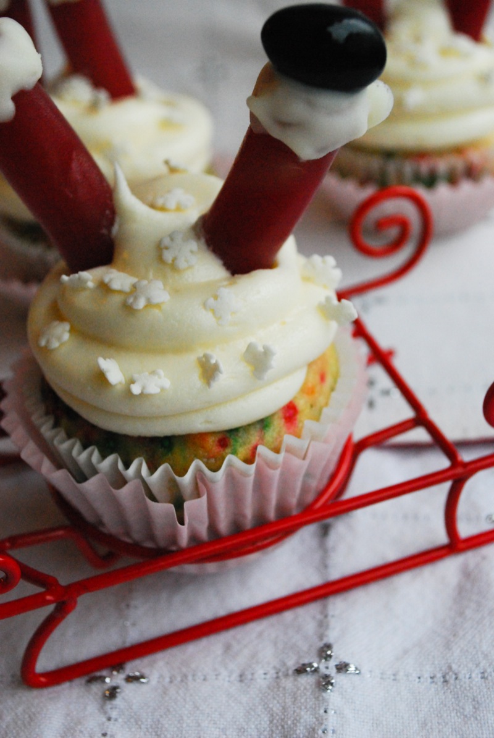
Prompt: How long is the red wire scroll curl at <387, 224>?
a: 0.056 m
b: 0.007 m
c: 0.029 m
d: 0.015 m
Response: c

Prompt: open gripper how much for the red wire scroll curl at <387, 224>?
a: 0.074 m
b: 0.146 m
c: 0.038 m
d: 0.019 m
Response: d

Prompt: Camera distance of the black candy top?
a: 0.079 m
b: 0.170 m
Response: b

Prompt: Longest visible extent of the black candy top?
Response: 0.020 m

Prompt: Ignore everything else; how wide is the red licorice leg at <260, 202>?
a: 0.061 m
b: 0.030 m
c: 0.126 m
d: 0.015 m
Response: d

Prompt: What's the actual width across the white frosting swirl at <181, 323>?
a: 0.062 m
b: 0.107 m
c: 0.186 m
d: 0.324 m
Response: a

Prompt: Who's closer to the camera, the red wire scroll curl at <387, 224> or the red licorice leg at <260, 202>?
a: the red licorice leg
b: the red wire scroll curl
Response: a

